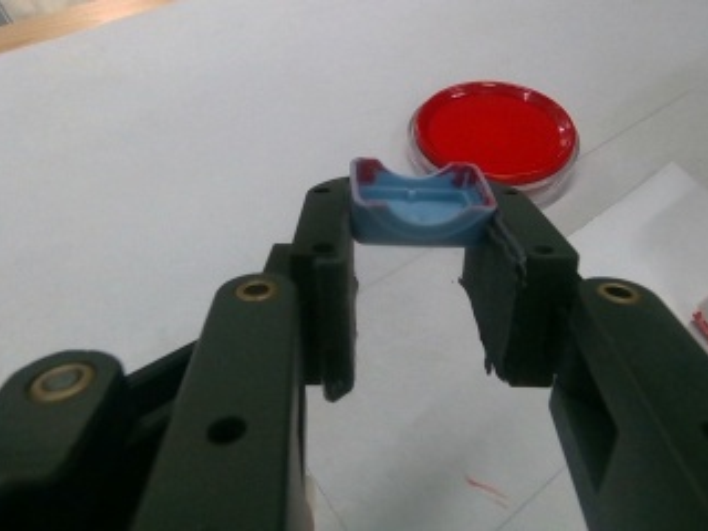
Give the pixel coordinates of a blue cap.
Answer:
[421, 204]

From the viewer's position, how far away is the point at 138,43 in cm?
32.3

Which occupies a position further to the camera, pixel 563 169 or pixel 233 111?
pixel 233 111

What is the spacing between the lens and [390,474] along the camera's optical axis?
14.6cm

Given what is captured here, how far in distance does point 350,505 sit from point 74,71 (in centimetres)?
30.3

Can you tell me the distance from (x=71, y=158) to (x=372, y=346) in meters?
0.188

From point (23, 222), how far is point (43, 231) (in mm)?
13

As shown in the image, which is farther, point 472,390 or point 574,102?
point 574,102

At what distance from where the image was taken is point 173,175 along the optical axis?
23.8 cm

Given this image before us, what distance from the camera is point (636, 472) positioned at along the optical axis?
4.9 cm

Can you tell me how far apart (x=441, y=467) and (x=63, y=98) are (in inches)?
11.33

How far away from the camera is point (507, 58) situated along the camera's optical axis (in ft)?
0.949

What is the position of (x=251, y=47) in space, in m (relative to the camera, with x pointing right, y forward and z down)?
(-0.066, 0.312, -0.140)

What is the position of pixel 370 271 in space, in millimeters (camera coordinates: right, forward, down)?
(7, 195, 2)

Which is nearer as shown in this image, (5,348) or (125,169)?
(5,348)

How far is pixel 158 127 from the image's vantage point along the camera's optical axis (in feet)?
0.863

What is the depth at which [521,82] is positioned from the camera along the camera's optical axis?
0.896 ft

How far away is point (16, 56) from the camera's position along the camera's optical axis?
0.319 metres
